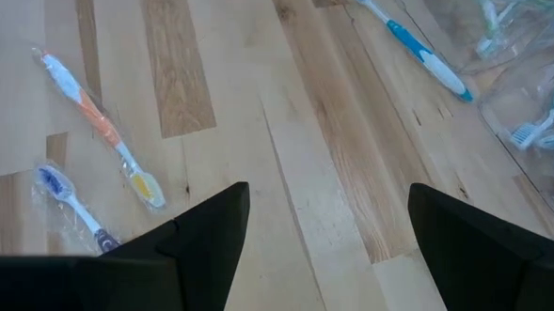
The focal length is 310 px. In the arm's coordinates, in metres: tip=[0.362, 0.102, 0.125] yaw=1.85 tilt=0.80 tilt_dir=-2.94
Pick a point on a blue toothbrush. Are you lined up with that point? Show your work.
Blue toothbrush: at (409, 41)
Going straight down, the gripper lands at: (300, 243)
Offset right in the image ≈ 0.114 m
Offset up in the image ≈ 0.204 m
Image right, in the arm's axes = (cos(yaw), sin(yaw)) = (cos(1.85), sin(1.85)) = (-0.276, 0.961)
Image up, in the arm's axes = (-sin(yaw), cos(yaw)) = (-0.961, -0.276)
Move = offset right · image right + offset up · image up = 0.114 · (-0.276, 0.961) + 0.204 · (-0.961, -0.276) = (-0.228, 0.053) m
Goal = tip + move = (0.362, 0.102) + (-0.228, 0.053) = (0.134, 0.155) m
Distance to move = √((-0.228)² + 0.053²) = 0.234 m
Lined up (within 0.02 m)? 0.234 ≥ 0.02, so no
